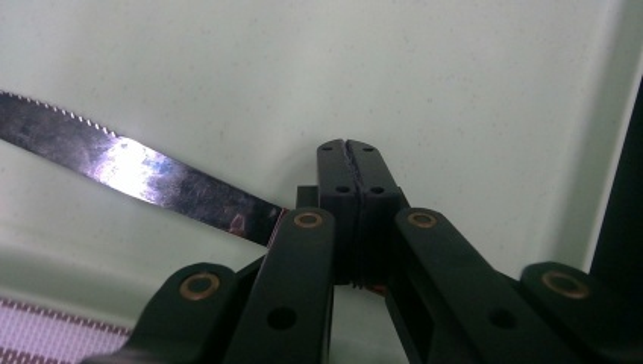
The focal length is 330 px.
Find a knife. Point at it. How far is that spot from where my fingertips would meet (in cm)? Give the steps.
Where the fingertips would meet: at (351, 188), depth ≈ 11.2 cm
Knife: at (138, 170), depth ≈ 10.2 cm
Forward = object depth − fingertip depth = 10.2 − 11.2 = -1.0 cm
Right of the fingertips ≈ -6.7 cm
Down from the fingertips ≈ -0.6 cm
Straight-line distance = √(forward² + right² + down²) = √((-1.0)² + (-6.7)² + (-0.6)²) = 6.8 cm
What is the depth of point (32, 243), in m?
0.096
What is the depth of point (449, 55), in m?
0.121
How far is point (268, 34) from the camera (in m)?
0.110
